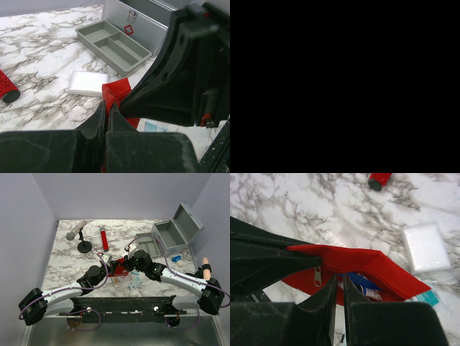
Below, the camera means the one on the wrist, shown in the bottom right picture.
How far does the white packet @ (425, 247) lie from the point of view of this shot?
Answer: 268 mm
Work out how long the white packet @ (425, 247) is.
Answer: 119 mm
